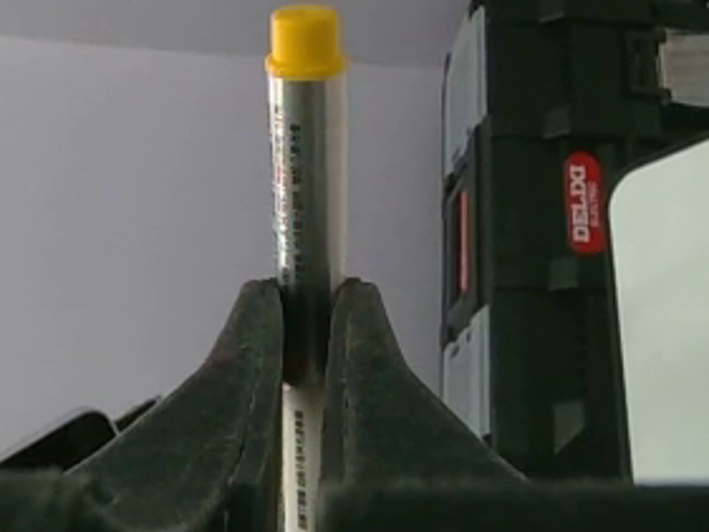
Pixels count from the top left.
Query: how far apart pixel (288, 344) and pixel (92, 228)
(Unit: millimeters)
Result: roughly 821 millimeters
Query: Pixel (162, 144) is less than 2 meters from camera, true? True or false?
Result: true
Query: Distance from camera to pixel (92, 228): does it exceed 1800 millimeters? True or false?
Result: false
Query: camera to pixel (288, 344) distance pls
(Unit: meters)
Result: roughly 0.121 meters
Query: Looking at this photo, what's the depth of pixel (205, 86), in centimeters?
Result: roughly 96.2 centimeters
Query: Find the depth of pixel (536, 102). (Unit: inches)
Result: roughly 29.3 inches
